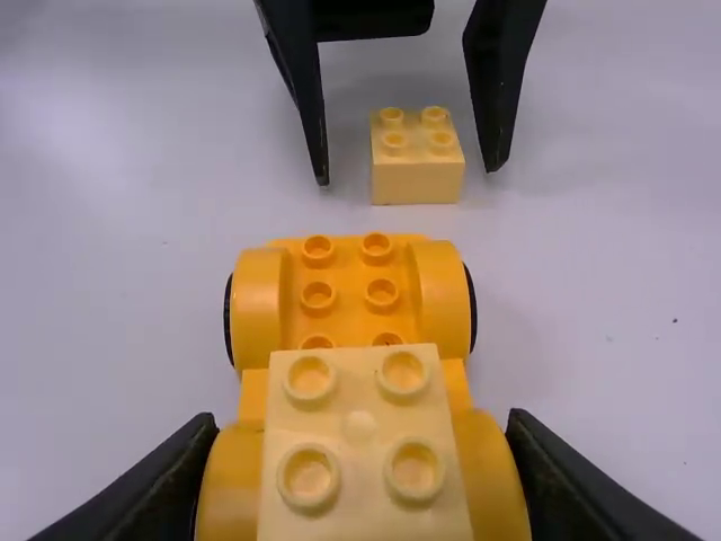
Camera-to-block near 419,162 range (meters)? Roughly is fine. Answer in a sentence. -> The z-distance from the camera to the block near 419,162 is 0.15 m.
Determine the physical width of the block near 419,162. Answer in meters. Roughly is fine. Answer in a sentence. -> The physical width of the block near 419,162 comes out to 0.03 m.
